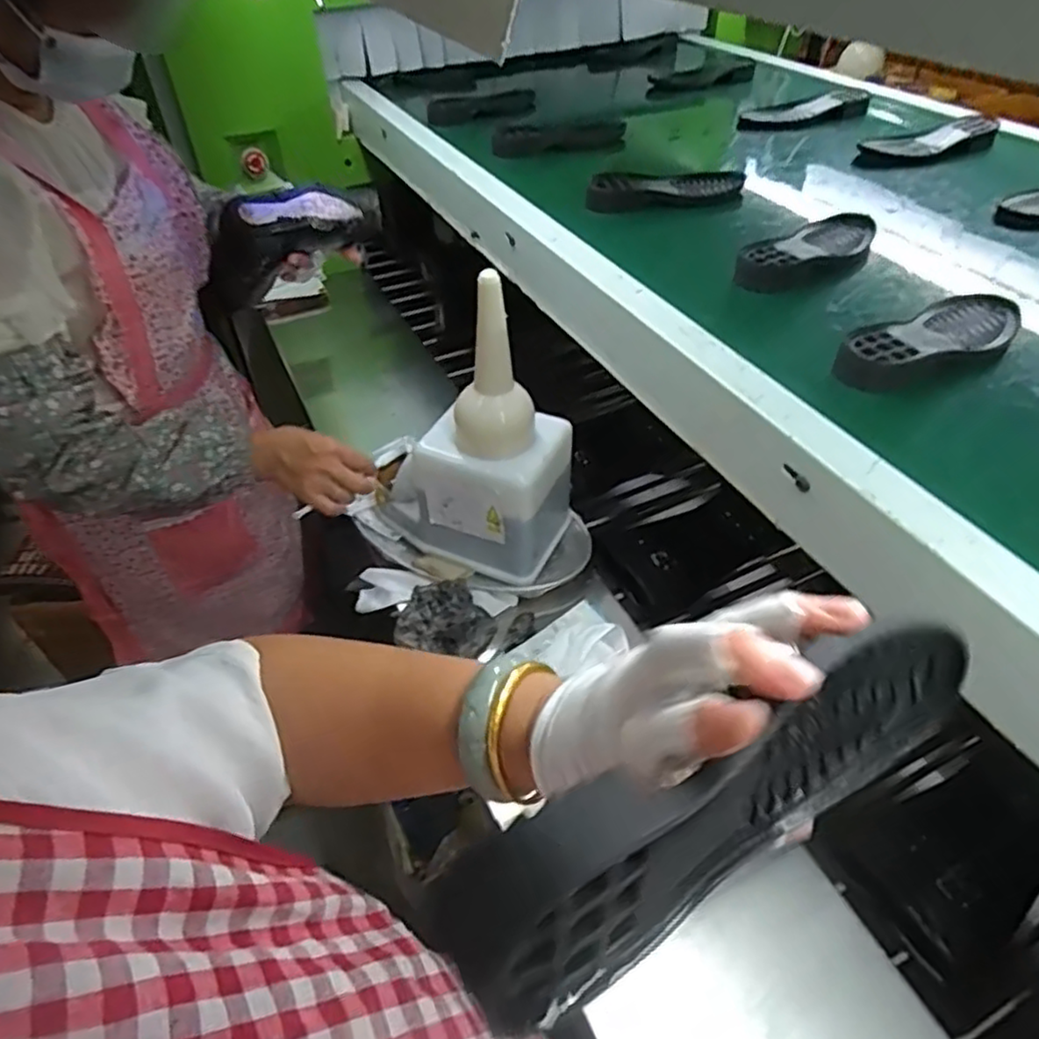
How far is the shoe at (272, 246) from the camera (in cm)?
92.6
